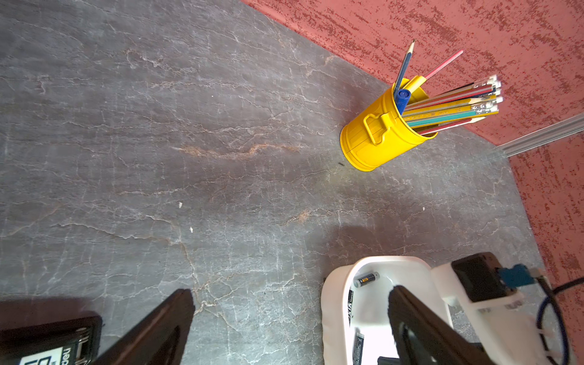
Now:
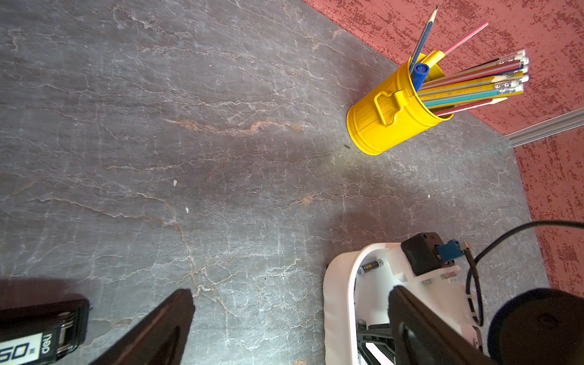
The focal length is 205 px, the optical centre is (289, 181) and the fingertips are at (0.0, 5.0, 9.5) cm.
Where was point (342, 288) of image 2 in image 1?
[338, 300]
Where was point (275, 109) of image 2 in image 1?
[272, 132]
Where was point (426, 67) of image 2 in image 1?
[408, 92]
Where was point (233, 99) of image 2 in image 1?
[233, 126]
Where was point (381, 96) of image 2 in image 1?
[369, 118]
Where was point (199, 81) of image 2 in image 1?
[203, 111]
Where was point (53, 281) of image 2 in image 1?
[71, 299]
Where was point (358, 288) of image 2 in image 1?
[355, 301]
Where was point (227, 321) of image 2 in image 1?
[229, 336]
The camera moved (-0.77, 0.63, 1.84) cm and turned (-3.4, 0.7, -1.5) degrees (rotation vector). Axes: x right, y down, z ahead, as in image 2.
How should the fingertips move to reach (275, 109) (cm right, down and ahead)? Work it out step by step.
In image 1: (272, 132)
Lens distortion: small
Corrected for the turn = (272, 132) rotated by (3.4, -0.7, 1.5) degrees = (271, 118)
Shift in y = 118 − 109 = 9 px, too small to triangulate
Estimated depth ≈ 28.9 cm
Right of the camera ≈ -2.0 cm
Down from the camera ≈ -9.5 cm
Offset = (right, down, depth) − fingertips = (-2.0, -9.5, 28.9) − (0.0, 5.0, 9.5) = (-2.0, -14.5, 19.4) cm
Between the fingers? no
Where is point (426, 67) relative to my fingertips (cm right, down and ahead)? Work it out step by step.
In image 1: (408, 92)
Lens distortion: small
Corrected for the turn = (408, 92) rotated by (3.4, -0.7, 1.5) degrees = (410, 81)
Shift in x = 410 − 426 = -16 px
Pixels from centre = 410 − 289 = 121 px
Depth = (focal length × move right − pixels from centre × move ahead) / shift = (205 × (-0.77) − 121 × 1.84) / (-16) = (-157.85 − 222.64) / (-16) = -380.49 / (-16) = 23.8 cm
Right of the camera ≈ 15.9 cm
Down from the camera ≈ -12.4 cm
Offset = (right, down, depth) − fingertips = (15.9, -12.4, 23.8) − (0.0, 5.0, 9.5) = (15.9, -17.4, 14.3) cm
Between the fingers? no
